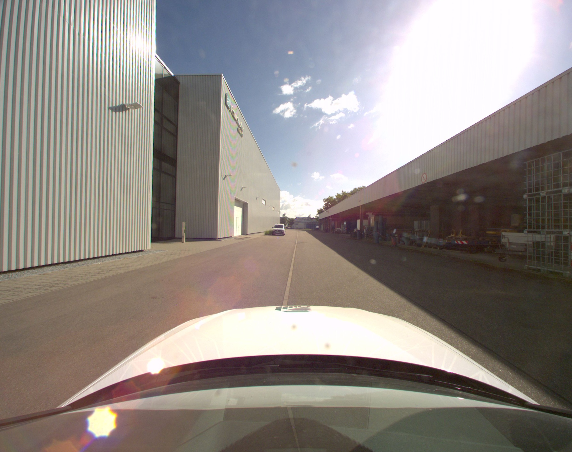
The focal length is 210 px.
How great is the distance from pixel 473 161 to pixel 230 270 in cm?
1064

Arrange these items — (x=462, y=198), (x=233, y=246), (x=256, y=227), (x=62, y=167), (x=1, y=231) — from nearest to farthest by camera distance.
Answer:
(x=1, y=231)
(x=62, y=167)
(x=233, y=246)
(x=462, y=198)
(x=256, y=227)

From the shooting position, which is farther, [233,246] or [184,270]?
[233,246]

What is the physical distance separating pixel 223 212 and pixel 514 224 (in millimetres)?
20058

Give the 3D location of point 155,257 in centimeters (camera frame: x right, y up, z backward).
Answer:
(-548, -130, -871)

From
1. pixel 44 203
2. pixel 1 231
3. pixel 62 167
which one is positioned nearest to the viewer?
pixel 1 231

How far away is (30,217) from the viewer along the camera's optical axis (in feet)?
18.4

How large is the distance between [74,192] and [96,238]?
5.40ft

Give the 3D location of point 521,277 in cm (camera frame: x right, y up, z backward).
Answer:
(661, -149, -611)

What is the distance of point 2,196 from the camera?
5044 mm

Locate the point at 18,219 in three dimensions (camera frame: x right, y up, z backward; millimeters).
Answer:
(-6809, 135, -5369)

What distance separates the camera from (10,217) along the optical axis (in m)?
5.21

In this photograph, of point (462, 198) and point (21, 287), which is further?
point (462, 198)

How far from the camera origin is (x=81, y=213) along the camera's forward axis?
22.6ft

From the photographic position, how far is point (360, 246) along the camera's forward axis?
15336 millimetres

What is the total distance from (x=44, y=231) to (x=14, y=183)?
1.36 meters

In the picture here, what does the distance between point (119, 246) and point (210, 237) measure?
1026 cm

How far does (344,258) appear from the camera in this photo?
32.9ft

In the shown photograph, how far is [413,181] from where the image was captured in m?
13.7

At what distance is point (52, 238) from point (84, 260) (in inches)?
50.3

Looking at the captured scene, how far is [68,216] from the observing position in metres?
6.53

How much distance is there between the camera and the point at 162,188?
18.8 metres

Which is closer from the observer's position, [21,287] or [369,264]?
[21,287]
